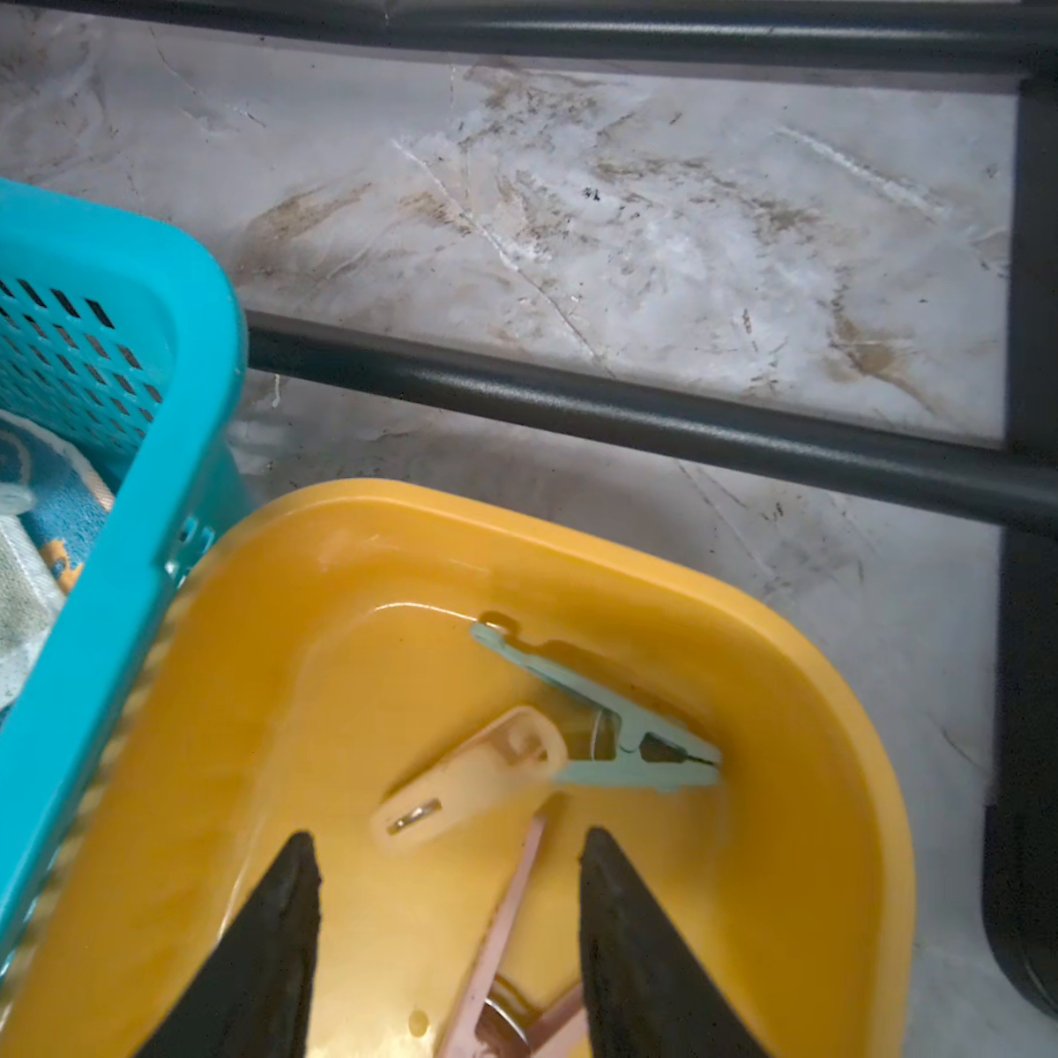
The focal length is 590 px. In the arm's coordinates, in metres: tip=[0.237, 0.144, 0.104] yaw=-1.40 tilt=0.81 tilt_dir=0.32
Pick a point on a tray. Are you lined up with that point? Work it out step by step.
Tray: at (833, 732)
Where the gripper would land if lowered straight down: (497, 810)
Error right in the picture ~ 0.075 m
Error up in the picture ~ 0.019 m
Picture right, in the arm's axes = (cos(yaw), sin(yaw)) = (cos(-1.40), sin(-1.40)) = (0.170, -0.985)
Picture up, in the arm's axes = (-sin(yaw), cos(yaw)) = (0.985, 0.170)
Move = error right * picture right + error up * picture up = 0.075 * (0.170, -0.985) + 0.019 * (0.985, 0.170) = (0.031, -0.071) m
Target = tip + move = (0.237, 0.144) + (0.031, -0.071) = (0.268, 0.073) m
Length of the move = sqrt(0.031**2 + (-0.071)**2) = 0.077 m
Lined up (within 0.02 m)? 0.077 >= 0.02, so no
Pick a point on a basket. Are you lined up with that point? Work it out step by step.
Basket: at (183, 368)
Where the gripper would land if lowered straight down: (497, 810)
Error right in the picture ~ -0.050 m
Error up in the picture ~ 0.081 m
Picture right, in the arm's axes = (cos(yaw), sin(yaw)) = (cos(-1.40), sin(-1.40)) = (0.170, -0.985)
Picture up, in the arm's axes = (-sin(yaw), cos(yaw)) = (0.985, 0.170)
Move = error right * picture right + error up * picture up = -0.050 * (0.170, -0.985) + 0.081 * (0.985, 0.170) = (0.071, 0.063) m
Target = tip + move = (0.237, 0.144) + (0.071, 0.063) = (0.308, 0.207) m
Length of the move = sqrt(0.071**2 + 0.063**2) = 0.095 m
Lined up (within 0.02 m)? 0.095 >= 0.02, so no
